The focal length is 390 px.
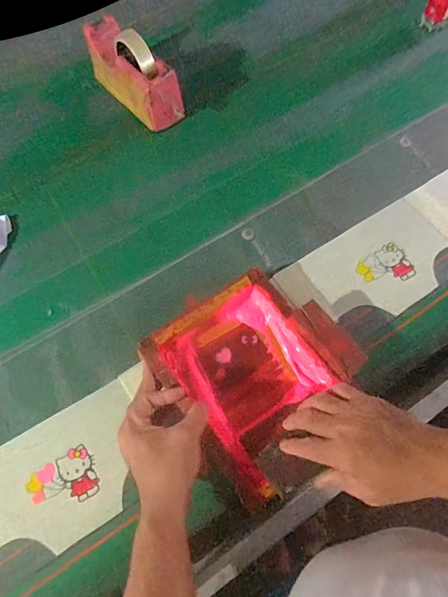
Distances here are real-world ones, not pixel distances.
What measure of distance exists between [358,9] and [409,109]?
0.268 metres

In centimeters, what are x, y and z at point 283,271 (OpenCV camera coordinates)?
(9.1, -4.1, 60.3)

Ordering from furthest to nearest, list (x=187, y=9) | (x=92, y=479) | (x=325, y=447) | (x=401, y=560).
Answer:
1. (x=187, y=9)
2. (x=92, y=479)
3. (x=325, y=447)
4. (x=401, y=560)

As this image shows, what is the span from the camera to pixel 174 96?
0.698m

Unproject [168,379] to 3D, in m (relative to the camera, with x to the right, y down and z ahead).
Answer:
(-0.072, 0.104, 0.507)

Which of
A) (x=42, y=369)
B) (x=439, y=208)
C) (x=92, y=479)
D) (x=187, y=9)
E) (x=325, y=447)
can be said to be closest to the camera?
(x=325, y=447)

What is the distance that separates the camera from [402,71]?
31.99 inches

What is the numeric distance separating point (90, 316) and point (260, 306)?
25.1 centimetres

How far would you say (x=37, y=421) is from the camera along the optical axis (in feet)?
1.748

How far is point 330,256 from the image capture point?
623mm

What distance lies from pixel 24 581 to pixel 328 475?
37.4 cm

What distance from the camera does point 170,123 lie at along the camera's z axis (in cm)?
70.8

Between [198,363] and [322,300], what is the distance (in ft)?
0.687

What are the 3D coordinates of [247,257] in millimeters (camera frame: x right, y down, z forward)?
(37, -65, 627)

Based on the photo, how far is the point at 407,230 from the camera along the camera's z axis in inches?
25.16

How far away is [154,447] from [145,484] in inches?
1.46

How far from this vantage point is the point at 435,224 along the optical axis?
0.641 meters

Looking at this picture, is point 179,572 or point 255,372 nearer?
point 179,572

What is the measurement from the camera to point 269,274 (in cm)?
61.6

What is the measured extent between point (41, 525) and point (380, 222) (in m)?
0.649

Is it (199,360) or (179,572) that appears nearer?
(179,572)

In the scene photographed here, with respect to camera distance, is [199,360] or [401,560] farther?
[199,360]

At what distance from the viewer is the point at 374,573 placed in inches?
13.54
